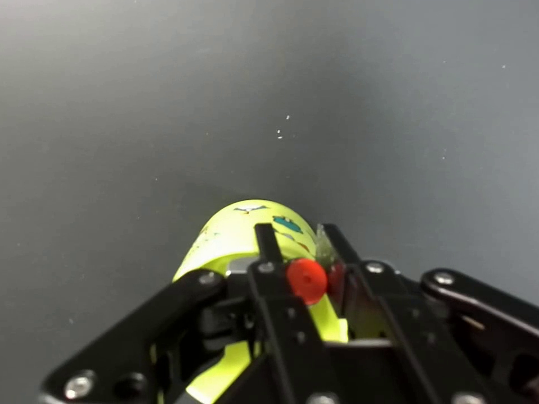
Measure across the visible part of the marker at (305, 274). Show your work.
True size: about 1.7 cm
Opposite edges: (299, 258), (317, 302)
Size in pixels = sqrt((317 - 299)^2 + (302 - 258)^2) = 48 px
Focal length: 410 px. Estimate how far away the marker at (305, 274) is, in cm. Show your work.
Depth = focal length * true size / size in pixels = 410 * 1.7 / 48 = 14.5 cm
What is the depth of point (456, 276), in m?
0.121
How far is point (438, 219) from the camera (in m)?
0.262
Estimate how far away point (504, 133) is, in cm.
24.5
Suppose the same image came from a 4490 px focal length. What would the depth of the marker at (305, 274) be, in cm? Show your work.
Depth = focal length * true size / size in pixels = 4490 * 1.7 / 48 = 159.0 cm
